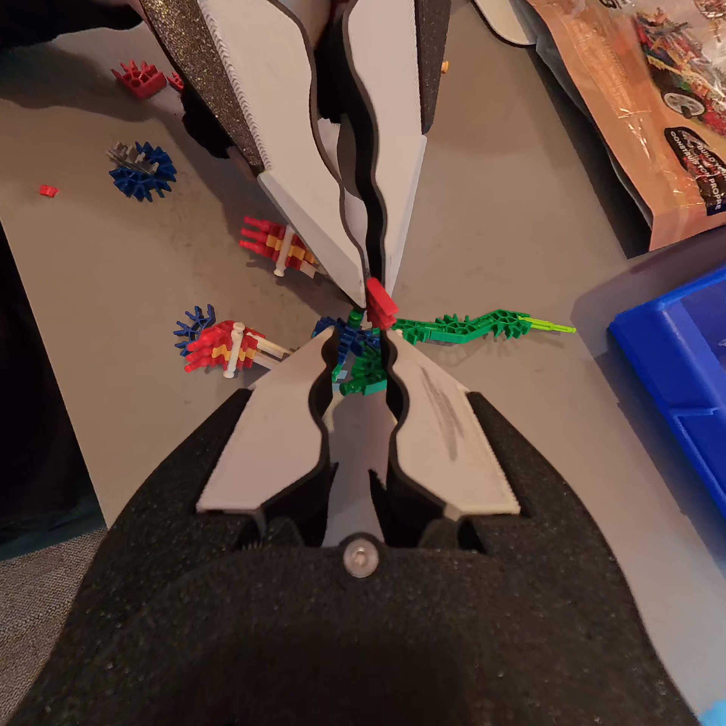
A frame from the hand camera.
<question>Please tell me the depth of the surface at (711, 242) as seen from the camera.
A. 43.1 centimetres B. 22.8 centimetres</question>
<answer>B</answer>
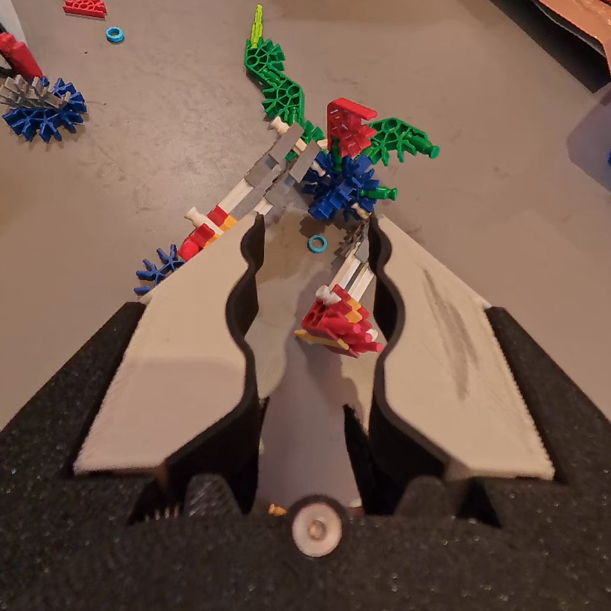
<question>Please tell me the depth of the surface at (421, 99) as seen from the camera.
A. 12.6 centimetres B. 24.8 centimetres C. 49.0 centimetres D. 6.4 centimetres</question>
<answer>B</answer>
